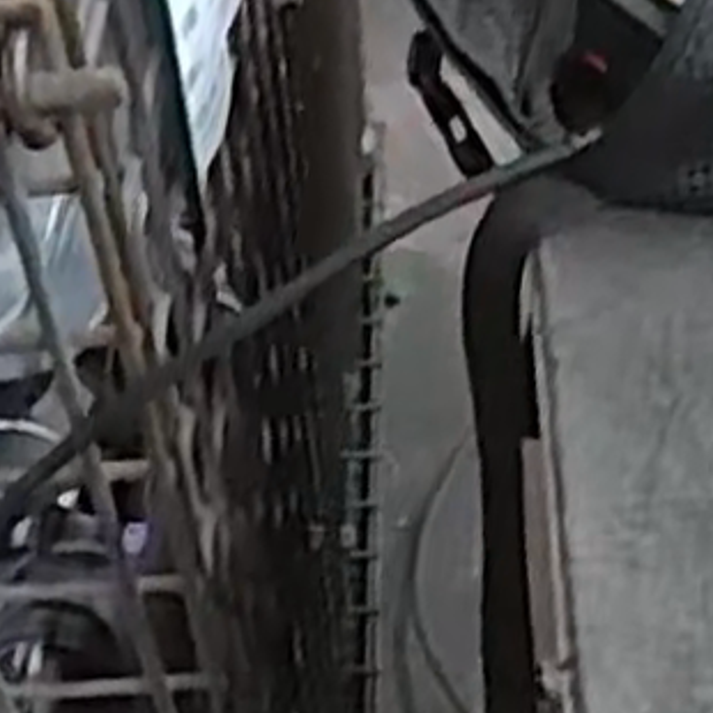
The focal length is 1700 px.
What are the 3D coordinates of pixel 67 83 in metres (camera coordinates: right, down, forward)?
(-0.061, -0.058, 0.370)

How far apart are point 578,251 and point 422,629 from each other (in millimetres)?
884

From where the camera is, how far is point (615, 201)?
43.5cm

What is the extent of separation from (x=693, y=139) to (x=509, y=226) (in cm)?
5.1

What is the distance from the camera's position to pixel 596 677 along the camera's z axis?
337mm

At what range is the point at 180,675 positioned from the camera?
0.54m

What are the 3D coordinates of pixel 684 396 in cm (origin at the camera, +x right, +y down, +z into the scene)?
(7.6, 0.9, 39.1)

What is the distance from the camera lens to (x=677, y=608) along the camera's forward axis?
35.0cm

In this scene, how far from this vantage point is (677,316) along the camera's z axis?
41.1 cm

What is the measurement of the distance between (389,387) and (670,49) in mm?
1013

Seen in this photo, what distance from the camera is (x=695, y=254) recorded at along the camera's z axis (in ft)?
1.40

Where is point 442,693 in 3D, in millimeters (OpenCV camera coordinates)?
(65, 255, 1271)

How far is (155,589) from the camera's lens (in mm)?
507

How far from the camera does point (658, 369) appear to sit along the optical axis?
1.301 feet

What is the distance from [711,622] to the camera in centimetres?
34.6

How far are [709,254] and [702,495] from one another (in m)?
0.08

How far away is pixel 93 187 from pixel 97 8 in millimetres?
65
